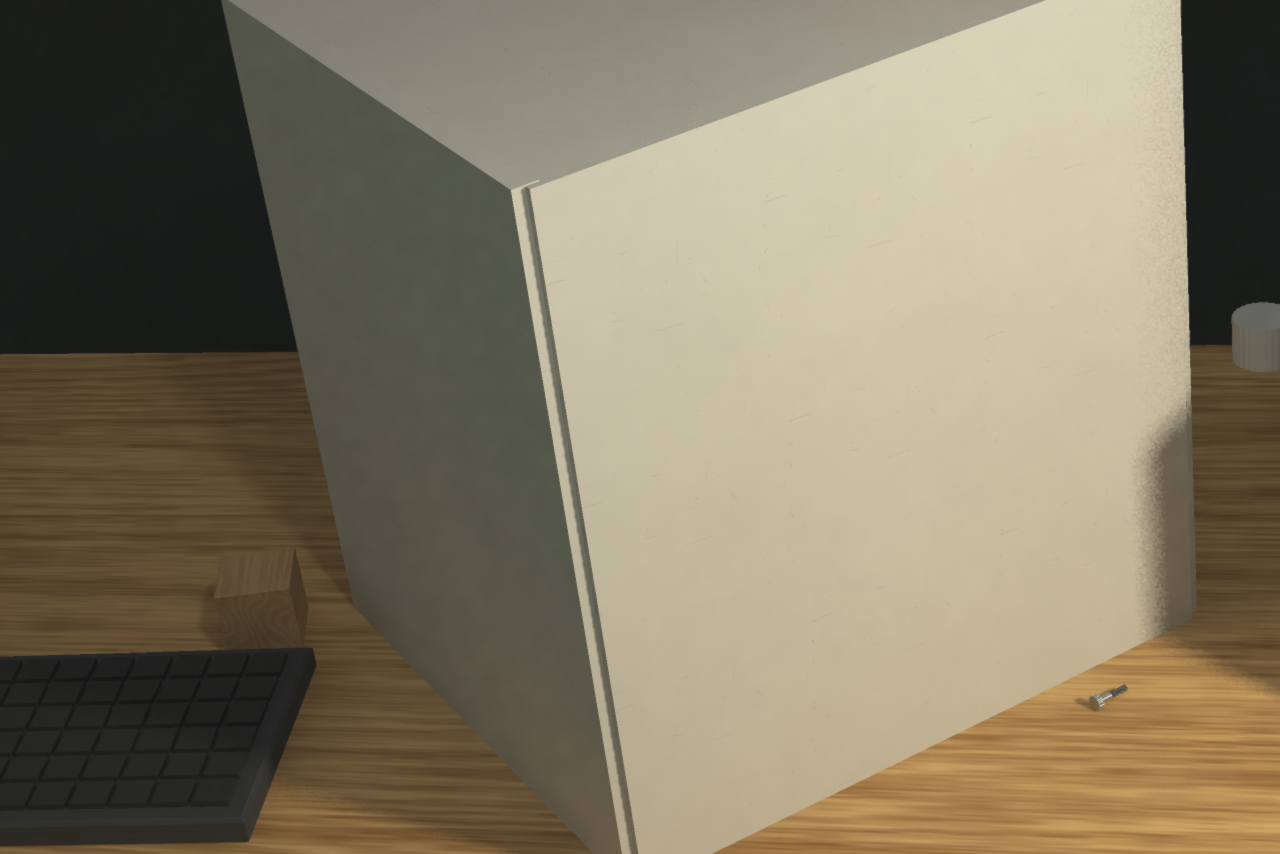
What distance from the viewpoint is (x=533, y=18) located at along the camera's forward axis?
1.101 metres

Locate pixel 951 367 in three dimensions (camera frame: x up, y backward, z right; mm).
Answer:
(24, -1099, 127)

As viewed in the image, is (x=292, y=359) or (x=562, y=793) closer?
(x=562, y=793)

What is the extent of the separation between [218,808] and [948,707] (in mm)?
323

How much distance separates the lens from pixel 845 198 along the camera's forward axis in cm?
103.7

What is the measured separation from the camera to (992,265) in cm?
108.9

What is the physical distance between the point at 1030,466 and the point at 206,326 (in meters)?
0.896

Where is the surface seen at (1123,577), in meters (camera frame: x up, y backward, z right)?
(-0.067, -1.202, 0.215)

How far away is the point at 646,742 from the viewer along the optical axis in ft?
3.587

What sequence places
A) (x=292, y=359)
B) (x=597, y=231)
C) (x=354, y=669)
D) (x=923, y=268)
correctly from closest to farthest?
(x=597, y=231), (x=923, y=268), (x=354, y=669), (x=292, y=359)

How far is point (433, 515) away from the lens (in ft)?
3.844

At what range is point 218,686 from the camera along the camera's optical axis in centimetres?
126.0

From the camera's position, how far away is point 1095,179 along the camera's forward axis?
1100 mm

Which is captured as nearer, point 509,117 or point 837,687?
point 509,117

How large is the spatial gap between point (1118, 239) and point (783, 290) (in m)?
0.167

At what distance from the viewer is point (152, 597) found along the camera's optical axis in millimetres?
1365
